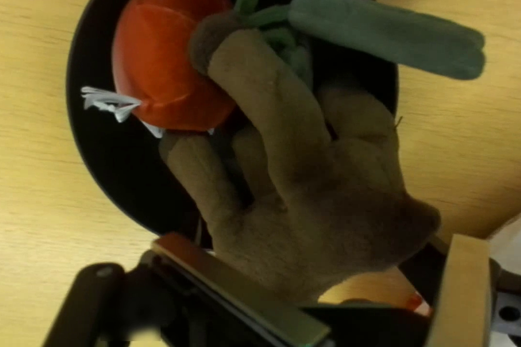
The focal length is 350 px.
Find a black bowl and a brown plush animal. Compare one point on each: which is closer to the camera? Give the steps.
Black bowl: at (118, 146), depth: about 22.5 cm
Brown plush animal: at (335, 223), depth: about 13.3 cm
Compare the depths: 13.3 < 22.5
Closer to the camera: brown plush animal
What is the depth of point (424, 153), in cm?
26.4
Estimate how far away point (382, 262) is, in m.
0.131
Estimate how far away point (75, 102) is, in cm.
18.5
